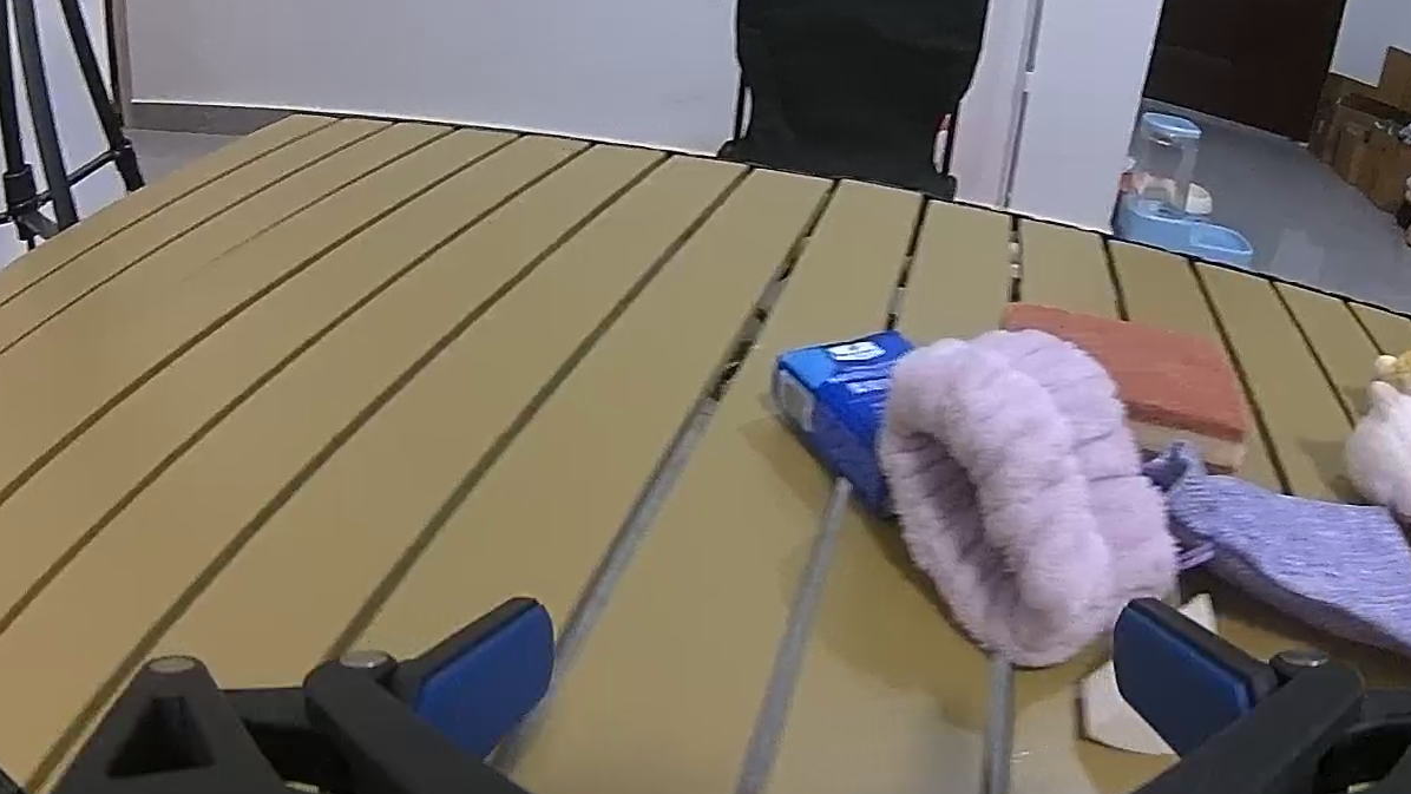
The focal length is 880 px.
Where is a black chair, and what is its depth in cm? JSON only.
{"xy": [853, 64], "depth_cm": 119.1}
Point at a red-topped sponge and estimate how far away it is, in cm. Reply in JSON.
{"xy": [1160, 371], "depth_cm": 33.2}
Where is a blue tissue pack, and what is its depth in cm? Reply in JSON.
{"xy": [835, 388], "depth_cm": 30.6}
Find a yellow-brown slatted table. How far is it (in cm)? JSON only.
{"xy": [369, 335], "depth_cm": 34.4}
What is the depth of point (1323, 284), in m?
2.075
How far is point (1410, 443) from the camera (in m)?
0.301
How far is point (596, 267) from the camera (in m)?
0.424
